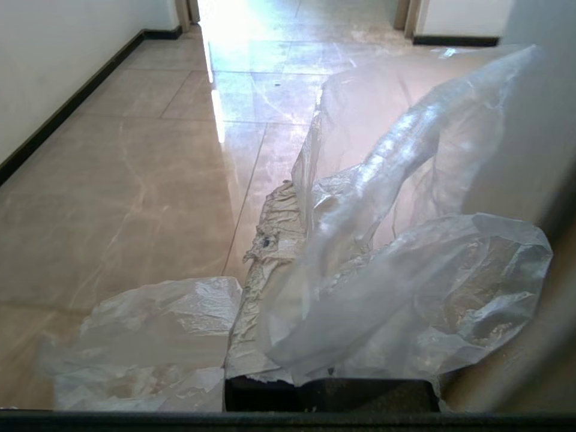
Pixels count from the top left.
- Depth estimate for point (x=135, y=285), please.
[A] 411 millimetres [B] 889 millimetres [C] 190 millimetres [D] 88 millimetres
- B
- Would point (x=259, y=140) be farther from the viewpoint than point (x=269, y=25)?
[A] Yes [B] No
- B
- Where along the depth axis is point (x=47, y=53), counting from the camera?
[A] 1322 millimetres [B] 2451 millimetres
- A
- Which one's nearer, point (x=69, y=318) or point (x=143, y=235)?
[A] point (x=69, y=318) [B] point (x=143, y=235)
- A
